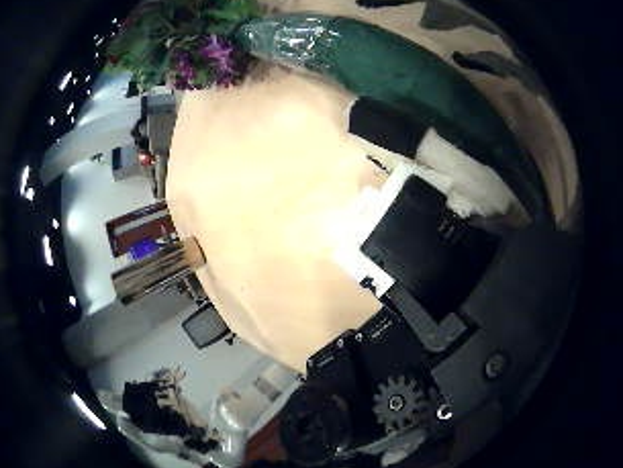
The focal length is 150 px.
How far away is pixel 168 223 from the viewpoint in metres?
3.12

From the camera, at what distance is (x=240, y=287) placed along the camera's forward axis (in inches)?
12.30

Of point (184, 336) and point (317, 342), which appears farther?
point (184, 336)

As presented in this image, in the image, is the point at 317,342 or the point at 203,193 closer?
the point at 317,342

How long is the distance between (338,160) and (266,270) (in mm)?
178

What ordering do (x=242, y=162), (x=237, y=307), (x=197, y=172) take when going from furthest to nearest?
(x=237, y=307) → (x=197, y=172) → (x=242, y=162)

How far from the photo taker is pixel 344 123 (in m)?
0.09

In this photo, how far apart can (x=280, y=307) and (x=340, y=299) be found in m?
0.12

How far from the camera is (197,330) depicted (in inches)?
58.22

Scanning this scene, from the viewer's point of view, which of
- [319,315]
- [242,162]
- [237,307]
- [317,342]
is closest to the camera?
[242,162]

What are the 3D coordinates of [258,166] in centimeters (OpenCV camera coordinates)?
(-5.7, -7.3, 15.3)

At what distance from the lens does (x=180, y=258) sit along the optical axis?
33.7 cm

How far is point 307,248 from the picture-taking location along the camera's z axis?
0.16 metres

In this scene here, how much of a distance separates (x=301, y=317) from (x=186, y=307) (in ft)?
10.10

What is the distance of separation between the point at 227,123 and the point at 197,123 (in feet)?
0.41

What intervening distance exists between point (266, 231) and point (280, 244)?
25 mm

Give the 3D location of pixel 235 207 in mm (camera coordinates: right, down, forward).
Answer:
(-108, -38, 205)

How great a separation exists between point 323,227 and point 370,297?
0.08m

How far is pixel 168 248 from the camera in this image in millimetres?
327

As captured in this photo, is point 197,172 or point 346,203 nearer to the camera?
point 346,203

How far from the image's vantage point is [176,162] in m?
0.32

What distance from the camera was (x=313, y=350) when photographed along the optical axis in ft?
0.80

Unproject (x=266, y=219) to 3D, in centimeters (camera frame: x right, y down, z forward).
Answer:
(-5.3, -1.7, 17.6)
